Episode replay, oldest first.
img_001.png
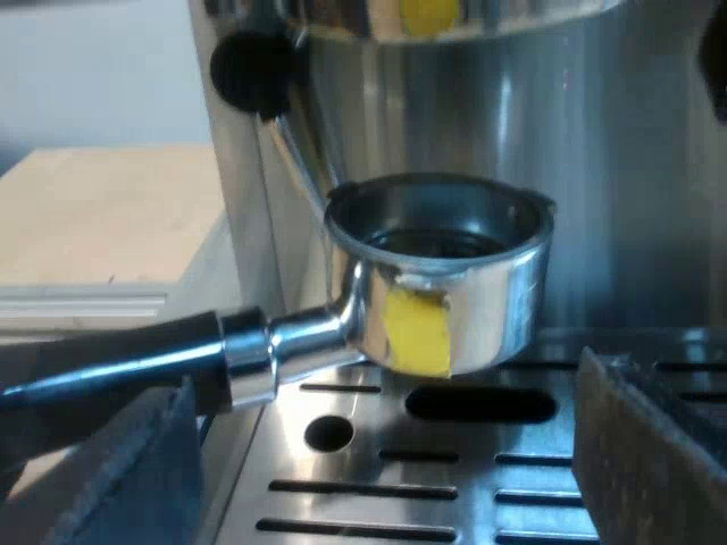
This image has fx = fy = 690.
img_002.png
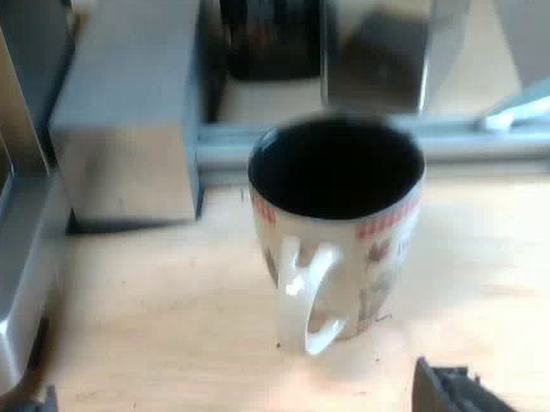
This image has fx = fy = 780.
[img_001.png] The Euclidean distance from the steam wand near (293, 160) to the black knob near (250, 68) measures four centimetres.
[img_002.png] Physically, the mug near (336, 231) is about eleven centimetres in length.
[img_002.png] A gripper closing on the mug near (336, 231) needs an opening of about seven centimetres.
